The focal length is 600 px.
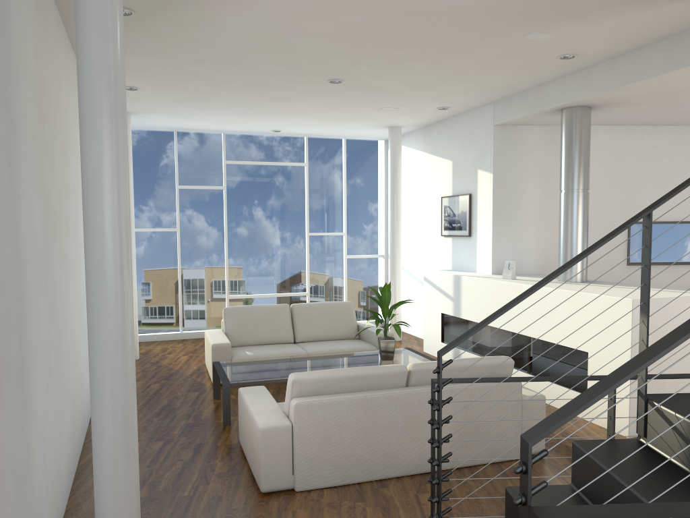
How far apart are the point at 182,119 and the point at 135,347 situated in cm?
235

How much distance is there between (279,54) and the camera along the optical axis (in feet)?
12.7

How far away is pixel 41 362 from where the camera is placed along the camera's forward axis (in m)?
2.24

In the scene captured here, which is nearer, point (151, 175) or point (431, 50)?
point (431, 50)

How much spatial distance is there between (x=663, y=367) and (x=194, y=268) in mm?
5077

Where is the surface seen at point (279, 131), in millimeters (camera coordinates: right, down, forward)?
(-750, -1646, 6892)

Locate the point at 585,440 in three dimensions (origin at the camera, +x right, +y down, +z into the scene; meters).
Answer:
(0.88, 0.60, 2.17)

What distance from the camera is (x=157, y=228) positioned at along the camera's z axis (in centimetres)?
688

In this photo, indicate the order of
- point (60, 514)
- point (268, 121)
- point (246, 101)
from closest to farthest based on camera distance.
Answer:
point (60, 514) → point (246, 101) → point (268, 121)

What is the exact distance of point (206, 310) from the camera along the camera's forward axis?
7.13 meters

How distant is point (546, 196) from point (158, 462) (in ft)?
13.2

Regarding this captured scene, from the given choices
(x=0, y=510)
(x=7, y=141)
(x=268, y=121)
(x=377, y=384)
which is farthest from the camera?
(x=268, y=121)

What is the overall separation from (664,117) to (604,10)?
2.36m

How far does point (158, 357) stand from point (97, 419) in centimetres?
417

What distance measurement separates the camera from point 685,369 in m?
3.73

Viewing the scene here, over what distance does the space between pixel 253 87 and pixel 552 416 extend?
4.11 metres

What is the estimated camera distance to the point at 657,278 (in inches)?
220

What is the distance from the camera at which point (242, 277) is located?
7238 mm

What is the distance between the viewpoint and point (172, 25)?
332 centimetres

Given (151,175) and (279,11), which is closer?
(279,11)

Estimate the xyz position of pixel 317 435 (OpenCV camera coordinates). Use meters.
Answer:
(-0.13, 0.78, 2.91)

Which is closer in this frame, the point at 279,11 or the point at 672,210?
the point at 279,11

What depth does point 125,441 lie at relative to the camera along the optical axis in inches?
78.8
